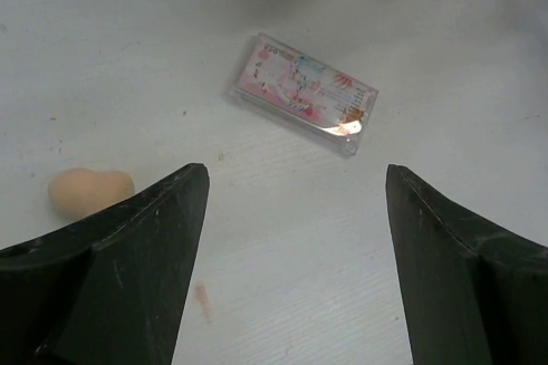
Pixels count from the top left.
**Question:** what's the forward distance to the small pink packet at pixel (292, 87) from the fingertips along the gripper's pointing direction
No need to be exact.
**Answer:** 173 millimeters

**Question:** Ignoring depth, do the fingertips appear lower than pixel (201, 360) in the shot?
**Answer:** no

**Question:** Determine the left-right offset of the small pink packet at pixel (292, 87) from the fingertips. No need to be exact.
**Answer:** left 11 millimeters

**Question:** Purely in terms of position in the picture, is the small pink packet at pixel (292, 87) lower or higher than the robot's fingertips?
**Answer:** higher

